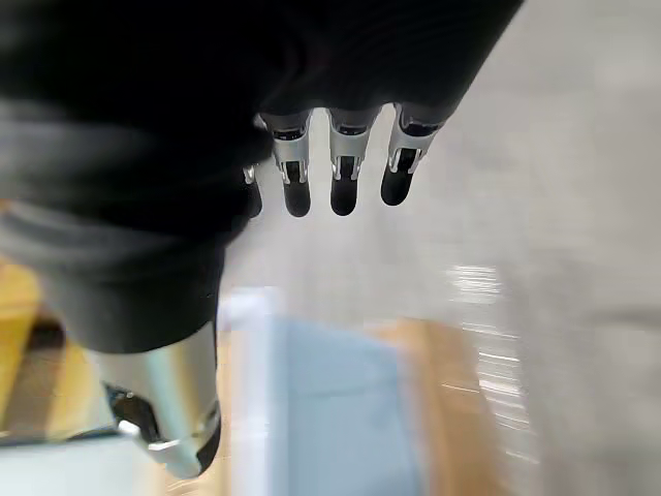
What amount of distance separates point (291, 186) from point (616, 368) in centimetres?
50.4

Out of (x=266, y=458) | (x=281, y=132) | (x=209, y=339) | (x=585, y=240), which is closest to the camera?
(x=209, y=339)

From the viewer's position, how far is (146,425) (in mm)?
81

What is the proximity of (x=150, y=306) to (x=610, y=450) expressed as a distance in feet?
1.91

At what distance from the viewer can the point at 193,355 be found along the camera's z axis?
7.8 centimetres

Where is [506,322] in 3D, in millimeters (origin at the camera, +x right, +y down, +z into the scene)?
(303, 103, 509)

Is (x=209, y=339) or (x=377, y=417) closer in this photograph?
(x=209, y=339)

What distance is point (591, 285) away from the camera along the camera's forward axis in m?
0.43

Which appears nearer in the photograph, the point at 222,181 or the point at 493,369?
the point at 222,181

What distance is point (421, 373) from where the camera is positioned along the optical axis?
537 millimetres

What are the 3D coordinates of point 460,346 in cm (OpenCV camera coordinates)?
(25.2, 15.7, 56.4)

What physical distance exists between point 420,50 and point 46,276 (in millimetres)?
82

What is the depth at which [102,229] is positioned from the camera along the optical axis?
5.4 centimetres

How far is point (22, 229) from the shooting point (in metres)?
0.05

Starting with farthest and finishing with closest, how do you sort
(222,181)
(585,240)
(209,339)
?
(585,240)
(209,339)
(222,181)

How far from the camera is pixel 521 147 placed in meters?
0.52

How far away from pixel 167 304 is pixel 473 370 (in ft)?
1.94

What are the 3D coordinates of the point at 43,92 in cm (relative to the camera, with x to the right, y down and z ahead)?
(-3.5, -2.1, 4.0)

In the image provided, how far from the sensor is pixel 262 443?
0.33 m

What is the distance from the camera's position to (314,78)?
2.42 inches

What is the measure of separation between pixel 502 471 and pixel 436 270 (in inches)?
13.50

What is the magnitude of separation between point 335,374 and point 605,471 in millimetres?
375

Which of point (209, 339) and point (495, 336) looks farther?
point (495, 336)
